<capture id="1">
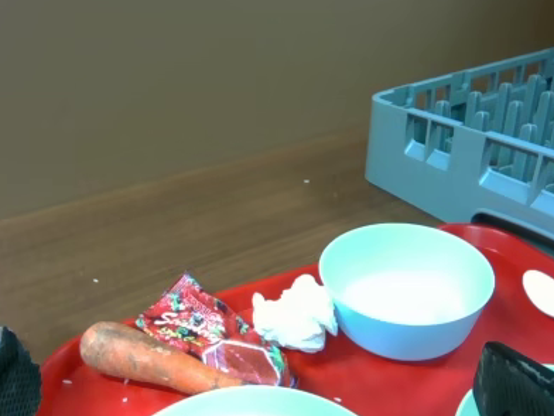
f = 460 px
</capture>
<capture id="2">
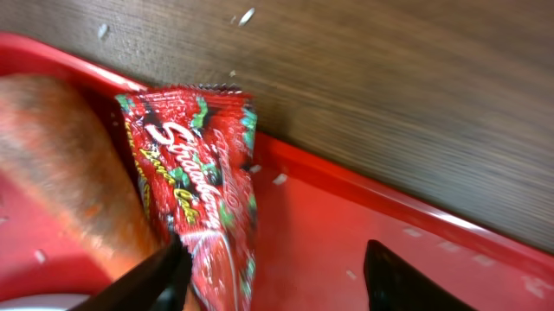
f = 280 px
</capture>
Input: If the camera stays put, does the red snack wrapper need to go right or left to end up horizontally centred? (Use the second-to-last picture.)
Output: right
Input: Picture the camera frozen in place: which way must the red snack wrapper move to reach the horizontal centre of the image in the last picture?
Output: right
